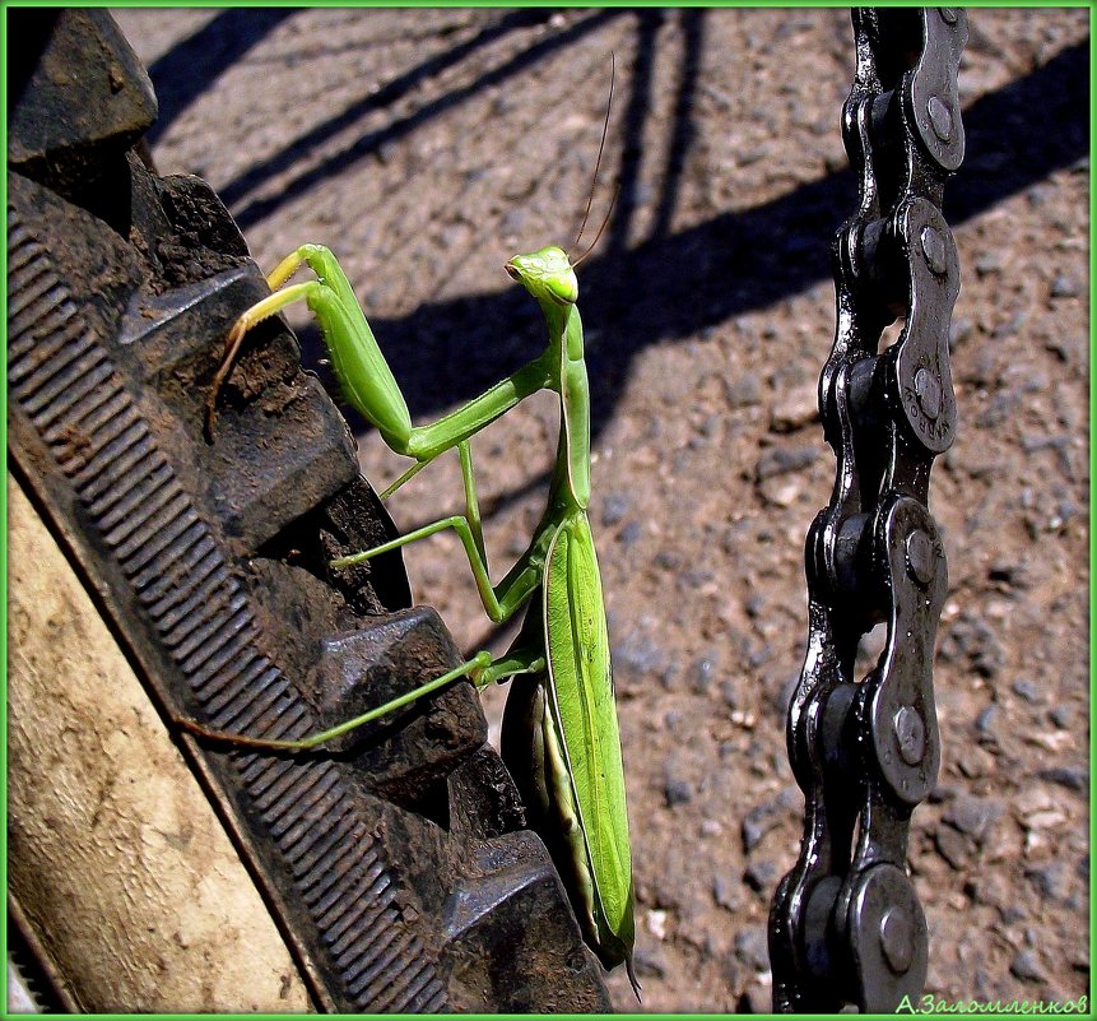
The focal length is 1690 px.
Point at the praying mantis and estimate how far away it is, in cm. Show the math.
Location: (540, 581)
Endpoints: (324, 250), (636, 989)
Apparent span = sqrt((636 - 324)^2 + (989 - 250)^2) = 802 px
True span: about 7.0 cm
Depth = focal length * true span / apparent span = 1690 * 7.0 / 802 = 14.8 cm
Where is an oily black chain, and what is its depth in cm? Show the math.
Location: (877, 535)
Endpoints: (846, 1002), (915, 15)
Apparent span = sqrt((915 - 846)^2 + (1002 - 15)^2) = 989 px
True span: about 7.5 cm
Depth = focal length * true span / apparent span = 1690 * 7.5 / 989 = 12.8 cm
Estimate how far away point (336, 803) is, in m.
0.119
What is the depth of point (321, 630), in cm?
12.2
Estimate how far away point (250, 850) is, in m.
0.115
